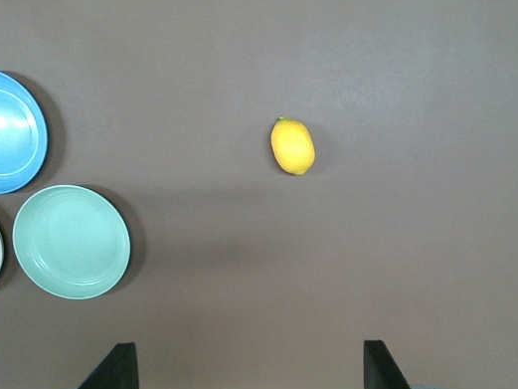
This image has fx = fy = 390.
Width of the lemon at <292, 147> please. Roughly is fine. Somewhere near 6 cm.
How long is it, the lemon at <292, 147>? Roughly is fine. It comes to about 9 cm.
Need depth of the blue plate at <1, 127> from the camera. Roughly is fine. 62 cm from the camera.
